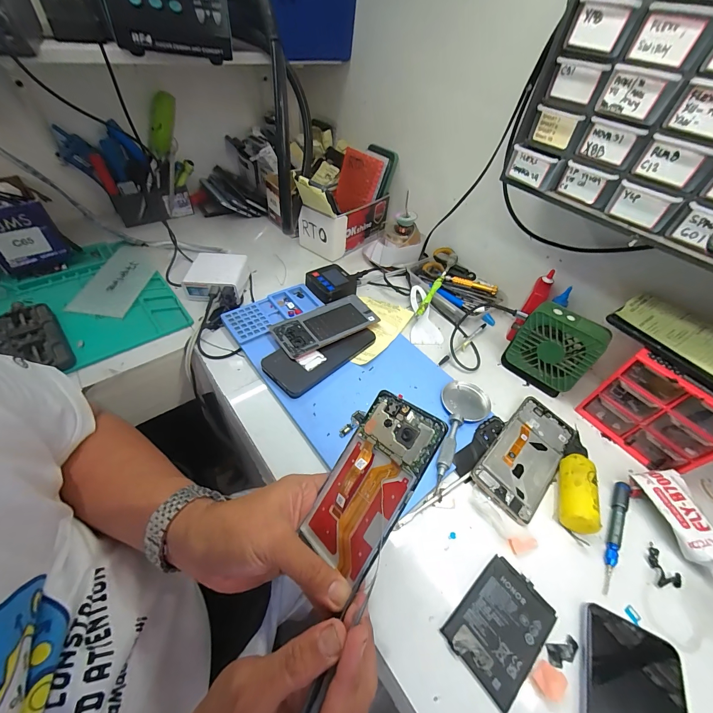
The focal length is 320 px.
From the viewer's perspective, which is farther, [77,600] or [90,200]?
[90,200]

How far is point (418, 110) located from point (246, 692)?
100.4cm

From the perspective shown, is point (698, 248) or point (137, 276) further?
point (137, 276)

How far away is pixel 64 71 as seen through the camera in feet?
1.495

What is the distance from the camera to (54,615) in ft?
0.768

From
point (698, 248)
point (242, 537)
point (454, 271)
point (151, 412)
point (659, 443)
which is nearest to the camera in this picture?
point (242, 537)

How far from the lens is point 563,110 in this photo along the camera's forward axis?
319 millimetres

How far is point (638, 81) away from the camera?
0.875 feet

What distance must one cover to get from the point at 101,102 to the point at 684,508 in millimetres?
932

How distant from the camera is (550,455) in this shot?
15.68 inches

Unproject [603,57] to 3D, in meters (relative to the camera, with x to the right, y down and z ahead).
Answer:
(0.219, -0.265, 0.280)

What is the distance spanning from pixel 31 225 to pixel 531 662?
33.52 inches

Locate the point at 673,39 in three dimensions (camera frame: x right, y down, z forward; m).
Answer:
(0.250, -0.250, 0.250)

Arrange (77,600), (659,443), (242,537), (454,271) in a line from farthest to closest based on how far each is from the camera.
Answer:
(454,271)
(659,443)
(77,600)
(242,537)

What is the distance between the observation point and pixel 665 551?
33.6 centimetres

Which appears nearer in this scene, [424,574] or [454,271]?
[424,574]

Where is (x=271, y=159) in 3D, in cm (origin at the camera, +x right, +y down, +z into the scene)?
(-18.0, -41.5, 66.8)

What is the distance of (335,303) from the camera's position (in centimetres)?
51.6

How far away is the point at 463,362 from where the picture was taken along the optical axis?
48.7 centimetres

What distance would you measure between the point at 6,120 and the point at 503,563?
39.88 inches

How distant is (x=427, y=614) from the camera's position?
285mm

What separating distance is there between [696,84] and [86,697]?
637 mm

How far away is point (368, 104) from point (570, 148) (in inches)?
22.26
